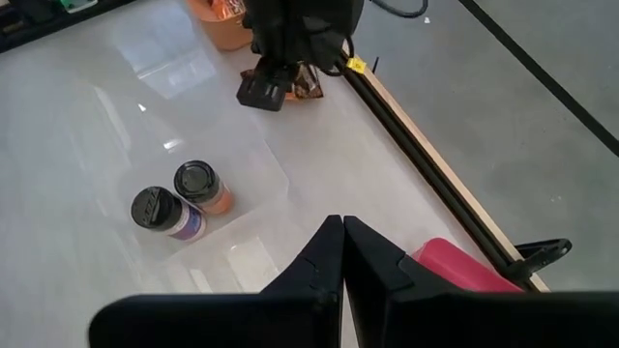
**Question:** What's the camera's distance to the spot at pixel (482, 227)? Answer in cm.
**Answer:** 43.9 cm

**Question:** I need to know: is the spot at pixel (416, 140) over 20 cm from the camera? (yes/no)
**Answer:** Yes

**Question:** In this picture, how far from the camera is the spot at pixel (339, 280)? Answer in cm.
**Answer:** 6.4 cm

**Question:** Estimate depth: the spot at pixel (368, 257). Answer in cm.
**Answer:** 7.3 cm

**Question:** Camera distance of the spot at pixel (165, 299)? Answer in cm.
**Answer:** 3.5 cm

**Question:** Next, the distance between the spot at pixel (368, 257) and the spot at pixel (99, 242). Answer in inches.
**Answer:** 18.3 in

